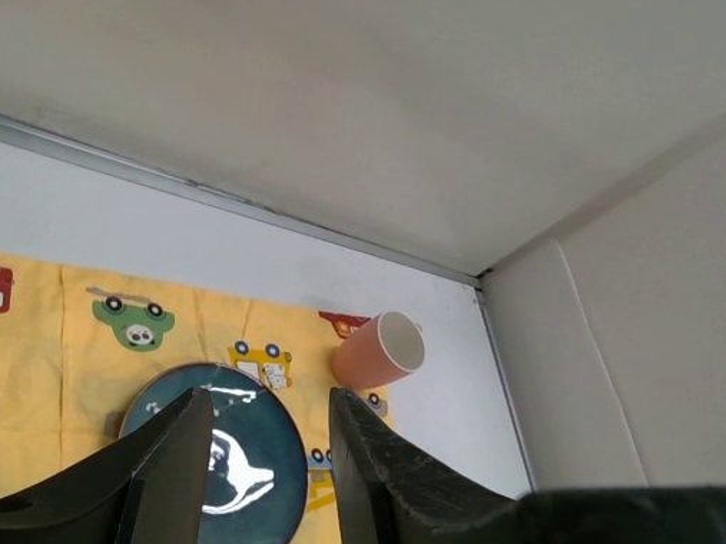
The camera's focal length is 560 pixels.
Relative to the end effector, the yellow cartoon-print placemat at pixel <25, 362> falls on the left.
The approach depth from the fingertips to the yellow cartoon-print placemat at pixel <25, 362> is about 22.0 centimetres.
